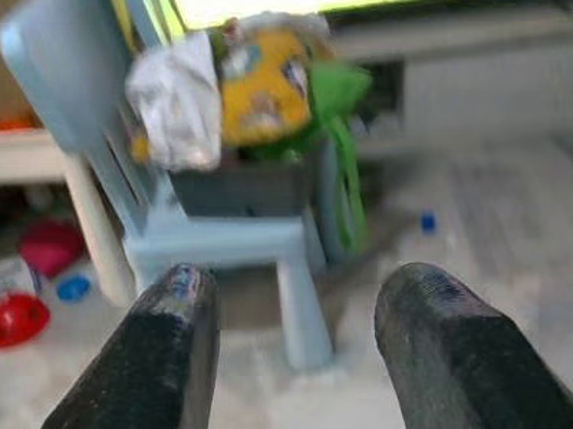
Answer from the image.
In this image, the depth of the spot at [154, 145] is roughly 86 cm.
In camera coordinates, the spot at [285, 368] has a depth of 102 cm.
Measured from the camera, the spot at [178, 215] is 97 cm away.
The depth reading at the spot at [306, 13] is 103 cm.
